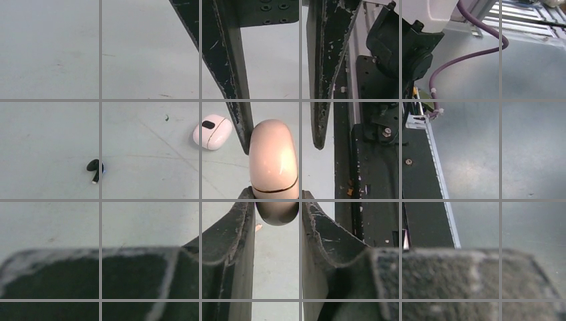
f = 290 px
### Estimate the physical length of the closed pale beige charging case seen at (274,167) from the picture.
5.2 centimeters

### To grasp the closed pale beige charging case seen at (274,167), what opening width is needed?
2.2 centimeters

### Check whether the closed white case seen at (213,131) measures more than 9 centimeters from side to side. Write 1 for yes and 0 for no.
0

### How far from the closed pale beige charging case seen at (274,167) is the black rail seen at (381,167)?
32.2 centimeters

